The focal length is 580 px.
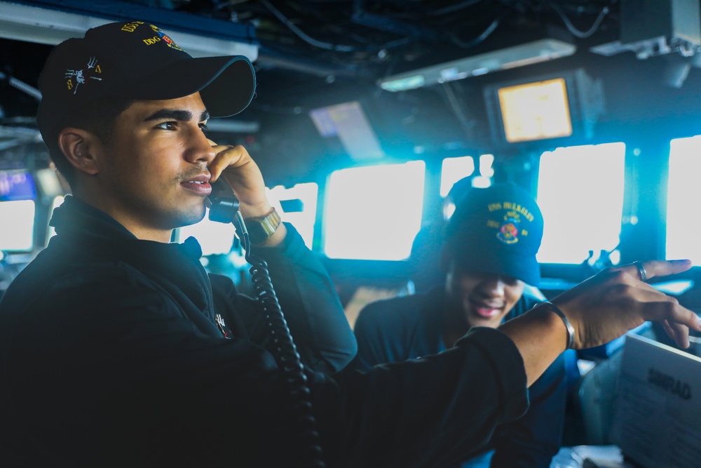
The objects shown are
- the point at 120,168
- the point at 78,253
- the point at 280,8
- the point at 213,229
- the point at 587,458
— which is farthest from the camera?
the point at 213,229

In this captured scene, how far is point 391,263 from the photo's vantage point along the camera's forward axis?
3203 mm

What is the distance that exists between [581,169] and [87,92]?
6.81 feet

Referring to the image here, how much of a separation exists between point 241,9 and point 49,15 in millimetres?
1893

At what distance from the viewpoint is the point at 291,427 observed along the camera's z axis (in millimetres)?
630

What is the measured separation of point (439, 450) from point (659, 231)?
1.82m

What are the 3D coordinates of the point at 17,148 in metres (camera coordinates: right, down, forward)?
(-3.95, -1.02, 6.85)

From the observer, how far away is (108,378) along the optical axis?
65 centimetres

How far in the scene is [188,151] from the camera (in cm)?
103

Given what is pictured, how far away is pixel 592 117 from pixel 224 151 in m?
2.23

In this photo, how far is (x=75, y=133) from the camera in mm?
1002

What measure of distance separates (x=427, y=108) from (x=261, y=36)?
1.31m

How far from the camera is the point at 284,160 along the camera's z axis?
501 centimetres

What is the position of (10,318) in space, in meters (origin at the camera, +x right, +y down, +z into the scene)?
(-0.44, 0.11, 0.74)

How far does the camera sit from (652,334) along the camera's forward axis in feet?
6.24

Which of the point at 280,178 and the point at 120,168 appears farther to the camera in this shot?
the point at 280,178

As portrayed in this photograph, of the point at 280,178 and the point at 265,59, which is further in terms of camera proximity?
the point at 280,178

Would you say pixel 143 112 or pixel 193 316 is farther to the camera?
pixel 143 112

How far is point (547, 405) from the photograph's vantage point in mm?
1503

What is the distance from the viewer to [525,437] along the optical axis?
57.6 inches

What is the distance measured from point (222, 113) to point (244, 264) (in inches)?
115

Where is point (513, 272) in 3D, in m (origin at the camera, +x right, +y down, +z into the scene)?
(0.44, 0.10, 1.57)

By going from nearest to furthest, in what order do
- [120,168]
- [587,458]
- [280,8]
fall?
[120,168] < [587,458] < [280,8]
